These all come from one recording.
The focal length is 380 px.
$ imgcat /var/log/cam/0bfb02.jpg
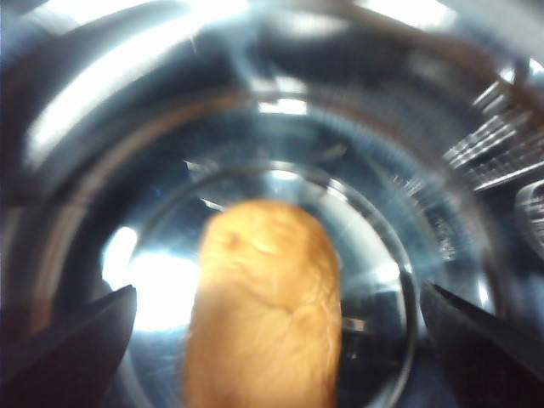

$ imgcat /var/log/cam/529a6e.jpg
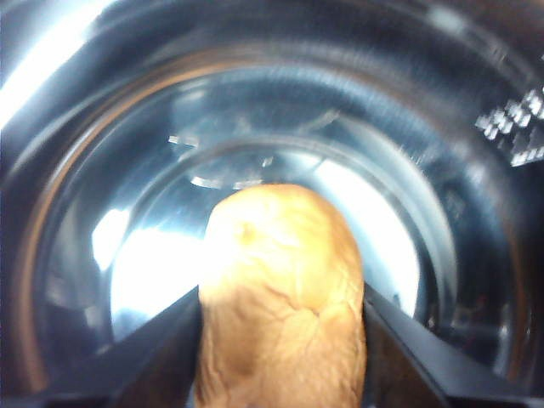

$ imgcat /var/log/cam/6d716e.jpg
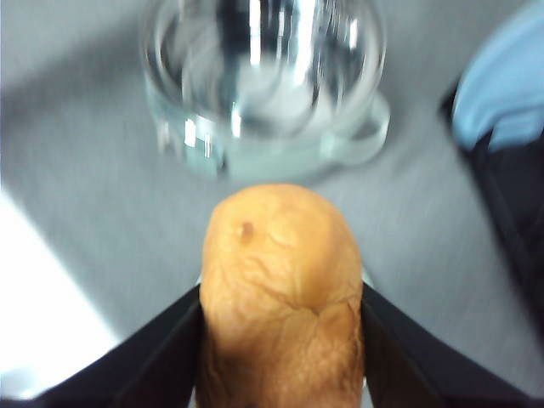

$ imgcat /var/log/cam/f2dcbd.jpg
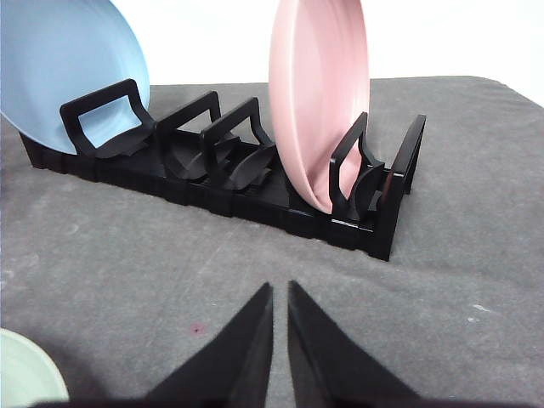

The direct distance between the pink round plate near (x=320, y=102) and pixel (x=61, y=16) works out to 12.0 inches.
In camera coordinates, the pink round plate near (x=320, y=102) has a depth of 14.0 inches.
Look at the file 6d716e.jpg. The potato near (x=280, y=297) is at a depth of 3.7 inches.
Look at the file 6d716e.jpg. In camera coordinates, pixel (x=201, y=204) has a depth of 18.0 inches.
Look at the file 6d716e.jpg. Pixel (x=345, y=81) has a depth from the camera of 16.2 inches.
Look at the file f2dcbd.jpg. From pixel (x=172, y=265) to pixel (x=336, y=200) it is 5.5 inches.
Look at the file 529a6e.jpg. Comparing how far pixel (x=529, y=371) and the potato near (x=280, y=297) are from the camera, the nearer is the potato near (x=280, y=297).
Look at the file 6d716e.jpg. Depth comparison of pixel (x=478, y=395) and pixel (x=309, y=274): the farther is pixel (x=309, y=274).
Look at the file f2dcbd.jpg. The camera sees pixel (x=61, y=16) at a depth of 16.6 inches.
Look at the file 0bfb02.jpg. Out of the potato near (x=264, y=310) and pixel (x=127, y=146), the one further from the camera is pixel (x=127, y=146).
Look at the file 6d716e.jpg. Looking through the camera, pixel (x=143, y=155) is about 18.5 inches away.
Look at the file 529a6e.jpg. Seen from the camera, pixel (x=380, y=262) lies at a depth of 6.0 inches.
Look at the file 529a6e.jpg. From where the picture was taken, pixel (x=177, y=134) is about 5.6 inches away.
